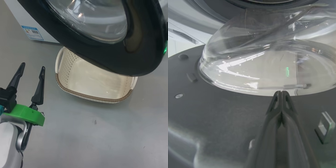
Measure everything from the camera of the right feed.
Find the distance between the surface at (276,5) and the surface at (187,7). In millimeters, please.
239 mm
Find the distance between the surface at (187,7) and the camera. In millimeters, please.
290 mm
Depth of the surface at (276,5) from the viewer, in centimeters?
36.1 cm
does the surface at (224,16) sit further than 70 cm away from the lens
no
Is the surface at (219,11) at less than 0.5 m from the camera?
yes
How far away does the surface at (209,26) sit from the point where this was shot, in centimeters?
37.1 cm
